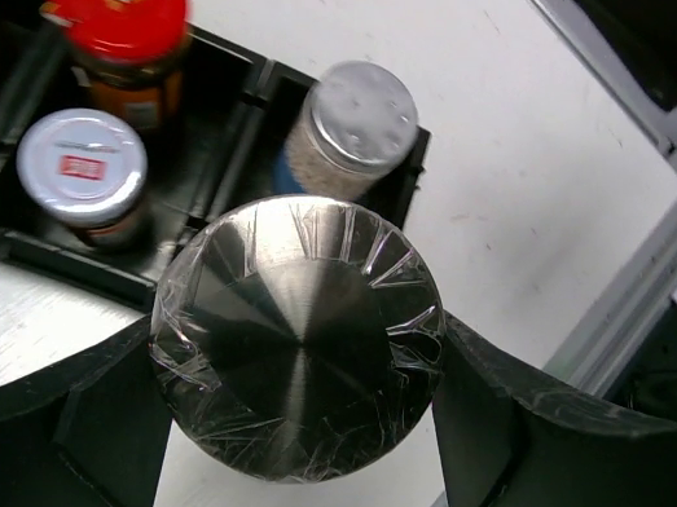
Q: Which is farther out, the point at (321, 445) or the blue-labelled shaker near (352, 128)?
A: the blue-labelled shaker near (352, 128)
Q: What depth does the camera see the silver-capped shaker near (294, 335) at, in mm?
A: about 108 mm
Q: What is the Euclidean distance between the point at (667, 179) and the tray near (48, 258), in mm?
A: about 559 mm
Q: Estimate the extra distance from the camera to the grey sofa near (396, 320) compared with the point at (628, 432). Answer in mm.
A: This image doesn't seem to have a grey sofa in it.
